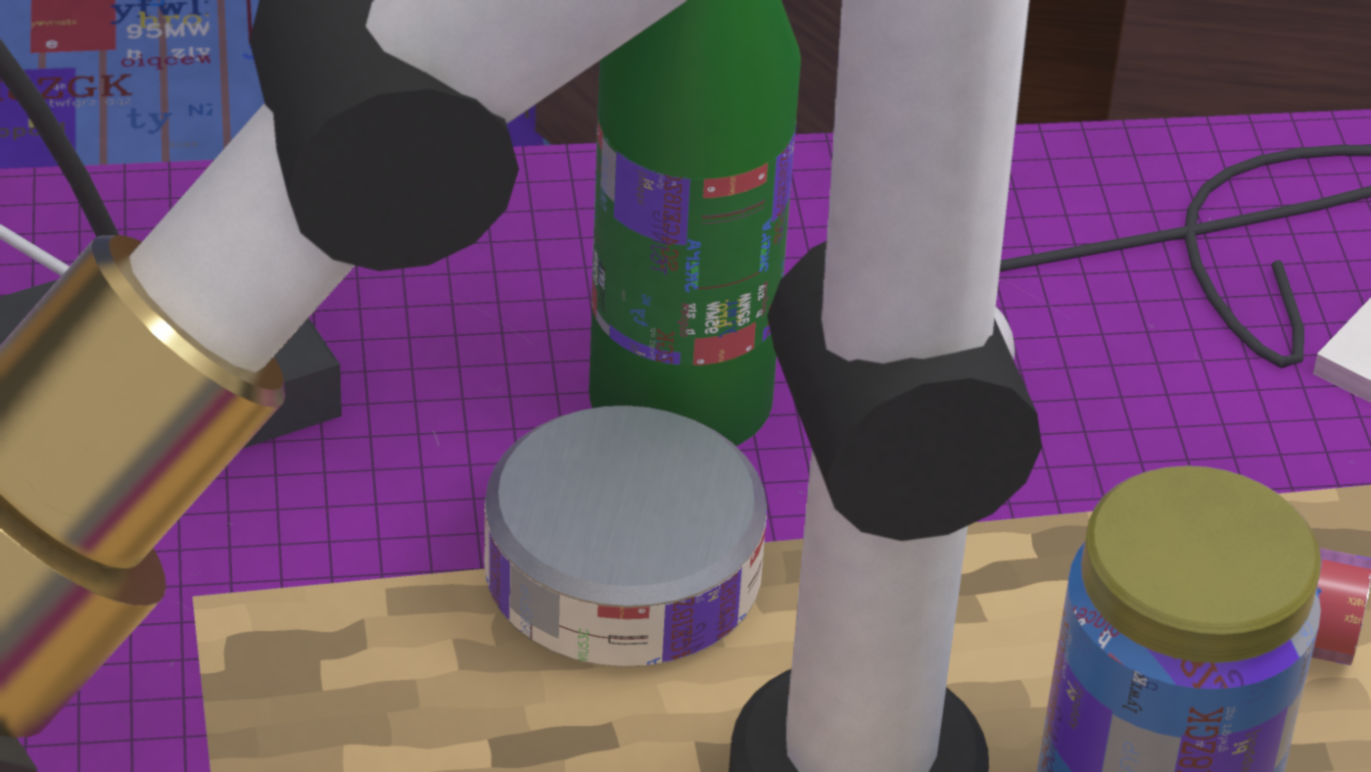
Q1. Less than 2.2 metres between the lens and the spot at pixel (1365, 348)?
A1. yes

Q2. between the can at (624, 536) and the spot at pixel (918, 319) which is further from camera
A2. the can at (624, 536)

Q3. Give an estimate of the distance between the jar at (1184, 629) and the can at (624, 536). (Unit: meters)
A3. about 0.201 metres

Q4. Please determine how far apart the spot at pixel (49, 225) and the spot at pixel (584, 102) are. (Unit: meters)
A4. about 1.350 metres

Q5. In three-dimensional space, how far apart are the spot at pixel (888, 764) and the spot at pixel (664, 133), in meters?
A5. about 0.201 metres

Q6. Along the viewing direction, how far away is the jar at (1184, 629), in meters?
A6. about 0.942 metres

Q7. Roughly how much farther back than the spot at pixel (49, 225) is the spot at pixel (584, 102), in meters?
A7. about 1.335 metres

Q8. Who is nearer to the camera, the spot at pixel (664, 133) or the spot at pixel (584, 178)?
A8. the spot at pixel (664, 133)

